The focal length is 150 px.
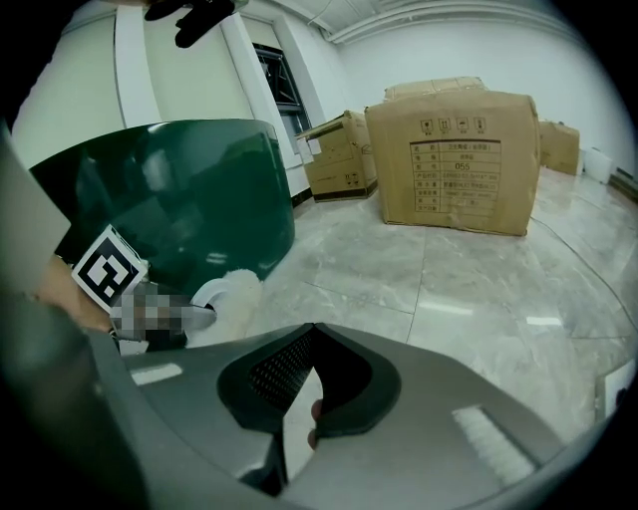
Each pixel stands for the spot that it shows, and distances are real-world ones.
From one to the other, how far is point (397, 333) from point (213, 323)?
0.318 m

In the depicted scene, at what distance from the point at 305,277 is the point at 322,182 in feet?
2.627

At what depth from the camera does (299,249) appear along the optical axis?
2.102 feet

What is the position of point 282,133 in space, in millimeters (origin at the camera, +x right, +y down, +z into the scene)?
(-283, -951, 1024)

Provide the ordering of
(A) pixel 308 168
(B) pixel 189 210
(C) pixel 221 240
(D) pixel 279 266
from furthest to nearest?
(A) pixel 308 168 → (D) pixel 279 266 → (C) pixel 221 240 → (B) pixel 189 210

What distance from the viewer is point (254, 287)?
0.772 ft

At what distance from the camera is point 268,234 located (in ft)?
1.703

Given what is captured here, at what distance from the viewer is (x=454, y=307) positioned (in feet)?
0.792

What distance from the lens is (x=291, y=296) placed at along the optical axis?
0.428 meters

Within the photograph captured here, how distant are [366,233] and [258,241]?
1.325 ft

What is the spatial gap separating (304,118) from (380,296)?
207.2 centimetres

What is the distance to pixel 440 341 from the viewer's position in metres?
0.206

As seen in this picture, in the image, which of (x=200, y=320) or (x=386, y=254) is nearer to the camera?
(x=200, y=320)

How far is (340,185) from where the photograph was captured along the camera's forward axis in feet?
3.164

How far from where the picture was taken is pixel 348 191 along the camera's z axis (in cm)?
95.8

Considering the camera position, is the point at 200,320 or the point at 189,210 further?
the point at 189,210

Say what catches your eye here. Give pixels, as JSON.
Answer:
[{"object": "green bathtub", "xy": [179, 199]}]

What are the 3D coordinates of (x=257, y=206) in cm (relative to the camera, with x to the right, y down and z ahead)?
(-19.2, -14.2, 45.3)
